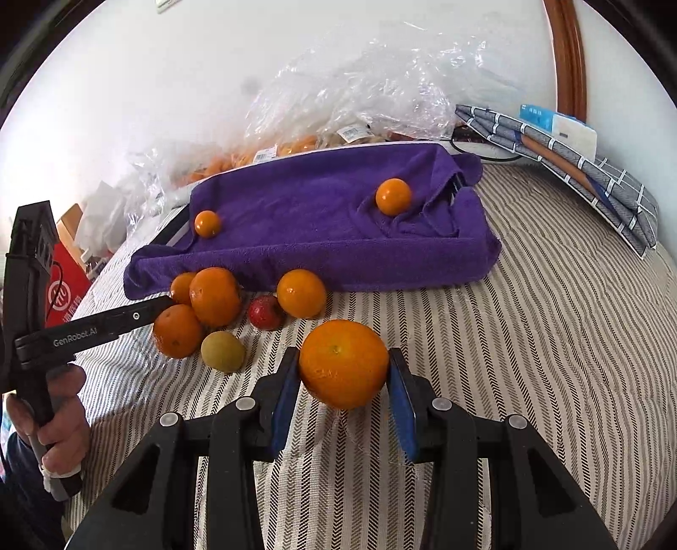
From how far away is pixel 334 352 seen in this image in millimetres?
103

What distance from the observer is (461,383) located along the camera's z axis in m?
0.119

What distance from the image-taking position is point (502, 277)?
161 millimetres

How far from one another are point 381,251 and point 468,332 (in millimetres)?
71

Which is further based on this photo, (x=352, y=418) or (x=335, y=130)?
(x=335, y=130)

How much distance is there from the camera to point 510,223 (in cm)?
20.2

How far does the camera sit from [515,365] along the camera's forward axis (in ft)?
0.385

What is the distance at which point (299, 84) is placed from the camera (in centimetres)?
36.4

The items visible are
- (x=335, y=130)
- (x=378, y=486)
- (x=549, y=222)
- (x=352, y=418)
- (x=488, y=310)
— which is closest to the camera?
(x=378, y=486)

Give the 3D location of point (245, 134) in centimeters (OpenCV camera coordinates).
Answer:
(-19.4, -30.4, 42.5)

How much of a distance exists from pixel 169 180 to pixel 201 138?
170 mm

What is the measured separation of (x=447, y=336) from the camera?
14.1 centimetres

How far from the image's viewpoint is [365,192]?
25.0 cm

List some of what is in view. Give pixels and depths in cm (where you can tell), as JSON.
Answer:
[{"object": "red box", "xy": [64, 292]}, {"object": "red fruit", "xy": [265, 312], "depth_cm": 16.0}, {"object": "purple towel", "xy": [322, 229], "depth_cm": 23.1}, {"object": "blue box", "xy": [563, 140]}]

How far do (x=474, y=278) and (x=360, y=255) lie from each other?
7.5cm

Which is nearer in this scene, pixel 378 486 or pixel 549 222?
pixel 378 486

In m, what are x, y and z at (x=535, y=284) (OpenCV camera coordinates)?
(0.137, -0.003, 0.150)

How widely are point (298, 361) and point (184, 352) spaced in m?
0.106
